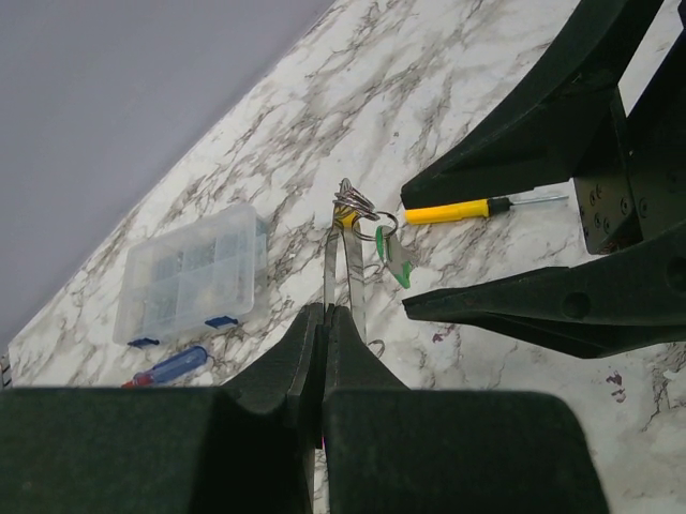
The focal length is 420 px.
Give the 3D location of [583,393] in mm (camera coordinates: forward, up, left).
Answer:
(309, -98, -176)

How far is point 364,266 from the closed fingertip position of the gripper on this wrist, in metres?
0.288

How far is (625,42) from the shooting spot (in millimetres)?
117

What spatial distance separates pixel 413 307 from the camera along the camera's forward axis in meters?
0.179

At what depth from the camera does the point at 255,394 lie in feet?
0.233

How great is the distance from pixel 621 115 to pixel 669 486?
0.259 metres

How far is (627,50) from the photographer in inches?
4.70

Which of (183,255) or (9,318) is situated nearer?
(183,255)

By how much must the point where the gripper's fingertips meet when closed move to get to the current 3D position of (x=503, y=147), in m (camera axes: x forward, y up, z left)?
(0.011, 0.063, -0.067)

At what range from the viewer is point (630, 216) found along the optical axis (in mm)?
141

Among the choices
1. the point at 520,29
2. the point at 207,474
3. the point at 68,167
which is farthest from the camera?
the point at 68,167

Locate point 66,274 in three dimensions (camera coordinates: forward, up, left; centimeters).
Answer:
(67.9, -2.0, 45.7)

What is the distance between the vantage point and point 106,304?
607 millimetres

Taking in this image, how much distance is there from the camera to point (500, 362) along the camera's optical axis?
1.125 ft

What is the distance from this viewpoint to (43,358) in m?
0.625

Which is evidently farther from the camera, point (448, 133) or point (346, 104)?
point (346, 104)

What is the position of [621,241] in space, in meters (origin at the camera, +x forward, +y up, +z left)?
(0.157, 0.008, -0.103)

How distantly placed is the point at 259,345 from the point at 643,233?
0.388 m

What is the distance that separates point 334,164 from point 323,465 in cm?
48.1

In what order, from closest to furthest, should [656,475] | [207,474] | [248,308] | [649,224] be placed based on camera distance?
1. [207,474]
2. [649,224]
3. [656,475]
4. [248,308]

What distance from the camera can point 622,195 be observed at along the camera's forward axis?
145mm

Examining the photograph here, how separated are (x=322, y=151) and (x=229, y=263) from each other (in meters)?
0.184

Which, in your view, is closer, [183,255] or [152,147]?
[183,255]

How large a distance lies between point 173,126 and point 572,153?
0.619 meters

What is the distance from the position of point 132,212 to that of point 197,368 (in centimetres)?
32.6

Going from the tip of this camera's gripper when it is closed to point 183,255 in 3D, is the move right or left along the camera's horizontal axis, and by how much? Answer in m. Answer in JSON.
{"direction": "left", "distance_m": 0.191}

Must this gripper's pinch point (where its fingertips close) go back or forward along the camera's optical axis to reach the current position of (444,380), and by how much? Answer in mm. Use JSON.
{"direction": "forward", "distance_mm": 208}
